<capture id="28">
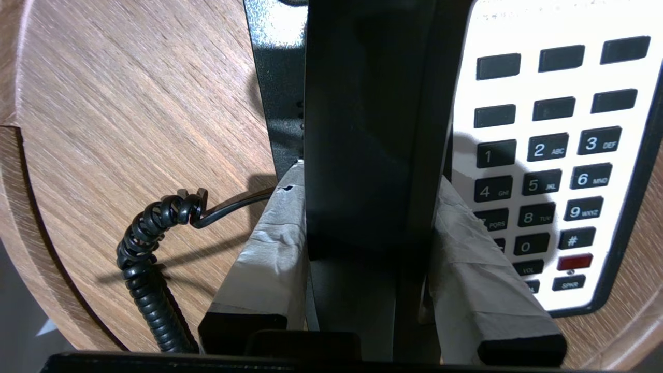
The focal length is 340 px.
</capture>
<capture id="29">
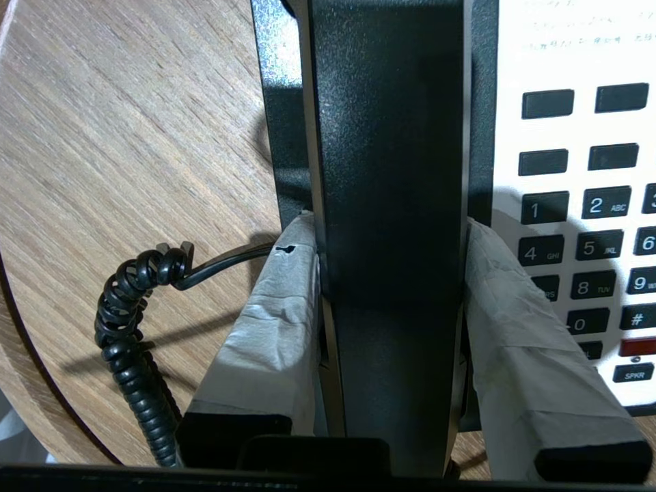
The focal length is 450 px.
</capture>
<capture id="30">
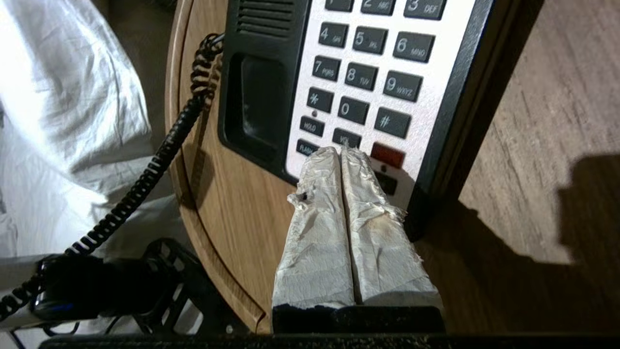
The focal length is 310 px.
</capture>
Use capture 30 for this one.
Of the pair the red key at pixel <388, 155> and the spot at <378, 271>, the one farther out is the red key at pixel <388, 155>.
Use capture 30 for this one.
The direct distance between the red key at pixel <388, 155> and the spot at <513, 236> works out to 2.6 inches.
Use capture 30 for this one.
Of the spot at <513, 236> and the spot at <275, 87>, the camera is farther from the spot at <275, 87>.
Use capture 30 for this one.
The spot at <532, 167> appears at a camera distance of 5.0 inches.
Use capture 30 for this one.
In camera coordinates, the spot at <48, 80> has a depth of 15.2 inches.
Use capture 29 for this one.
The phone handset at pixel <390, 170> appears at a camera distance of 4.5 inches.
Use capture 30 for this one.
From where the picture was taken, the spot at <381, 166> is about 5.2 inches away.
